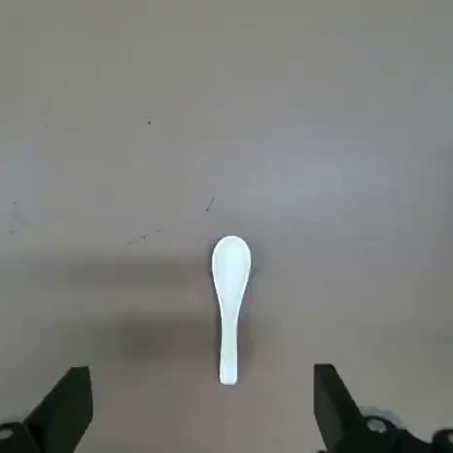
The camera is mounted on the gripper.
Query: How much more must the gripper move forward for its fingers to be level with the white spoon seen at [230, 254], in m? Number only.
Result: 0.19
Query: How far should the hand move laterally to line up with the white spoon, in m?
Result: right: 0.01
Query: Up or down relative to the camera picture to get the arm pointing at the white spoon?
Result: up
